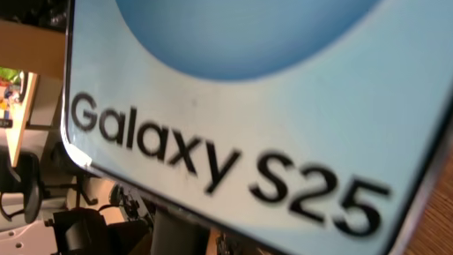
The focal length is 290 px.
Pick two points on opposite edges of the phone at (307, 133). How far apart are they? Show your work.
Actual size ≈ 7.2 cm
Edge pixels: (63, 133), (452, 133)
Size in pixels = 452 − 63 = 389 px
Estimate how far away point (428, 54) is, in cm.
3.4
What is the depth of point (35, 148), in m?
2.462
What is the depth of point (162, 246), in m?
0.066
